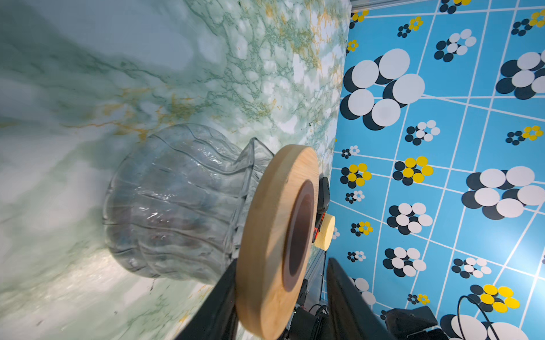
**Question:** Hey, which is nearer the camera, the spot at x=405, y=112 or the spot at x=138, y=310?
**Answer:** spot at x=138, y=310

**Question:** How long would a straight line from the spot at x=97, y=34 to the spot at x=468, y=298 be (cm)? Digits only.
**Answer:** 90.0

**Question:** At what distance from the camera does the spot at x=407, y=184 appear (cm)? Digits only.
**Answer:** 57.4

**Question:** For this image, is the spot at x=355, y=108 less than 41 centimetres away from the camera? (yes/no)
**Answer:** No

